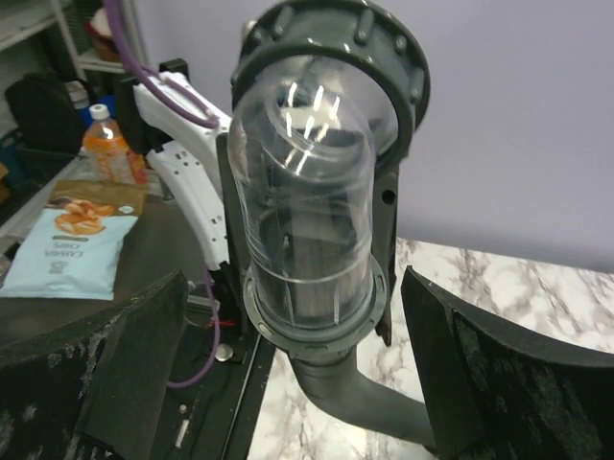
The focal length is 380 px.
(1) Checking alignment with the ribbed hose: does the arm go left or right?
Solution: right
